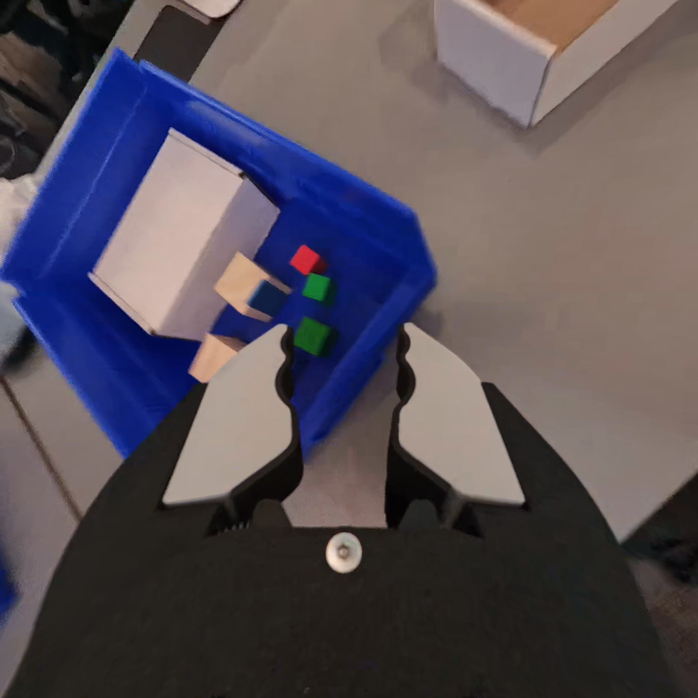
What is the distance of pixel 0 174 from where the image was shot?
5.405 feet

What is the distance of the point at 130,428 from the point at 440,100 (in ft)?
1.141

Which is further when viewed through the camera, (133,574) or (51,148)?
(51,148)

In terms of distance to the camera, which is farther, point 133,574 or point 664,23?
point 664,23

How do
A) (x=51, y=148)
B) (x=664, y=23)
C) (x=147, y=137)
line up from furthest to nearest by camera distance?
(x=51, y=148) → (x=147, y=137) → (x=664, y=23)

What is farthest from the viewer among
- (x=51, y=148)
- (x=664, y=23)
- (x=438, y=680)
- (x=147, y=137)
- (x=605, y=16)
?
(x=51, y=148)

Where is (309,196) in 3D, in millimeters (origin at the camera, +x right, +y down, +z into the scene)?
(-28, -109, 209)

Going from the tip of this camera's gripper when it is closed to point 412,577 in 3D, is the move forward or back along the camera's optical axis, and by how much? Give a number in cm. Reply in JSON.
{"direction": "back", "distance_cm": 9.7}

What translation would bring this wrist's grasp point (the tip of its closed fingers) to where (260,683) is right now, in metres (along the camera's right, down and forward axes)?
(-0.010, 0.052, -0.106)

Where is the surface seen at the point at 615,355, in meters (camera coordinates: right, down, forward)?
(0.174, 0.004, 0.191)

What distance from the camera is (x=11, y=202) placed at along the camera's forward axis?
310 mm

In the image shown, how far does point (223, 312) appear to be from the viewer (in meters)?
0.293

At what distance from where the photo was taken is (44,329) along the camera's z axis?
0.744 ft

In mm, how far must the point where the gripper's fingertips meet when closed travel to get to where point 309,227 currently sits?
168

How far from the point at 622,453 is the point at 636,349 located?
0.220 feet

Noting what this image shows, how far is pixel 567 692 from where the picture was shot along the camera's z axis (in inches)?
1.43

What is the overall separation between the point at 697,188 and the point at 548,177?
3.28 inches

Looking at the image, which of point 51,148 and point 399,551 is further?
point 51,148

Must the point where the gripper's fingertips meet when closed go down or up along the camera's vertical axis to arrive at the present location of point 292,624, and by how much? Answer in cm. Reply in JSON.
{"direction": "down", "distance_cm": 4.9}

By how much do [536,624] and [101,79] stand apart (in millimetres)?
379

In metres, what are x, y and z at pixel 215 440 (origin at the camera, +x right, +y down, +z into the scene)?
(-0.033, 0.023, 0.073)

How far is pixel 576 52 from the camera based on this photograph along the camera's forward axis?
180 millimetres

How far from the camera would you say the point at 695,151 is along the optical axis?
0.188 meters

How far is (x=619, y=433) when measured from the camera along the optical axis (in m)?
0.186

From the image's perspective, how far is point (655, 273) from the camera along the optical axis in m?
0.188

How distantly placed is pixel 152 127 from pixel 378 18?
0.231 m

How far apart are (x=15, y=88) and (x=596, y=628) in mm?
2662
